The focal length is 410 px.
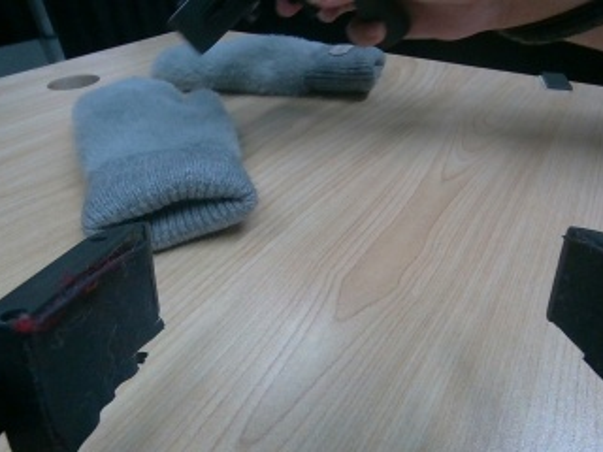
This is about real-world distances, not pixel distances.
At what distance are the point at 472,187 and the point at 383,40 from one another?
0.11 m

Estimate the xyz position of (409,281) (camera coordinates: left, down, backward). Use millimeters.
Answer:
(-49, 25, -183)

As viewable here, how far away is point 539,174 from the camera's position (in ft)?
0.83

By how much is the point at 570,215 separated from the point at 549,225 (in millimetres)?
17

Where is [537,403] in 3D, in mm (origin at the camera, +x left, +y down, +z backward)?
(-80, 60, -134)

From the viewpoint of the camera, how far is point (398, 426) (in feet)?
0.43

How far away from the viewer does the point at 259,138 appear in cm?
30.8

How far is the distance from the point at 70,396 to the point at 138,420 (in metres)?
0.09

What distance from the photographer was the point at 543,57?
1.356ft

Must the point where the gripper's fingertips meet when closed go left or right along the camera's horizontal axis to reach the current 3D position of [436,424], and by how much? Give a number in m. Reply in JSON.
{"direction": "right", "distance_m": 0.030}

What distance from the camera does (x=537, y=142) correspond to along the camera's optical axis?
11.35 inches

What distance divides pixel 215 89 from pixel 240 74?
1.26 inches

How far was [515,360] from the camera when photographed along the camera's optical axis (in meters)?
0.15

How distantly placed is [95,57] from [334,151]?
38.4 centimetres

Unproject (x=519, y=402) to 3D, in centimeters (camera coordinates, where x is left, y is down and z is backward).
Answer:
(-7.4, 6.0, -13.5)

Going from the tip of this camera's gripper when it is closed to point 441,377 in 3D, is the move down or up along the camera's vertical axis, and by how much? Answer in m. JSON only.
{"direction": "down", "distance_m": 0.047}

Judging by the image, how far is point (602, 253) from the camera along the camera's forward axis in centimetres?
7.4

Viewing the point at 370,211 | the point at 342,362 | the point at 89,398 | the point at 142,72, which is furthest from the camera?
the point at 142,72

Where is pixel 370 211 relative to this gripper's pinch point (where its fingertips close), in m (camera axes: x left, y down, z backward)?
(-0.025, -0.015, -0.115)

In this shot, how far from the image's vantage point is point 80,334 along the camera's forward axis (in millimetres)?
67

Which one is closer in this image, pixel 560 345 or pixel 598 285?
pixel 598 285

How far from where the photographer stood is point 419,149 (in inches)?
11.22

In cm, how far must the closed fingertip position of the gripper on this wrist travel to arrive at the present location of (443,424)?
6.8

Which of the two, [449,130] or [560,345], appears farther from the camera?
[449,130]

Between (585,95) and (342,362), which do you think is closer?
(342,362)

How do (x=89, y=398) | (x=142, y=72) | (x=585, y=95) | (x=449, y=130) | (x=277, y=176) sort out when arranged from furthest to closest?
(x=142, y=72), (x=585, y=95), (x=449, y=130), (x=277, y=176), (x=89, y=398)

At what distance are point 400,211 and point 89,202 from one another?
0.16 m
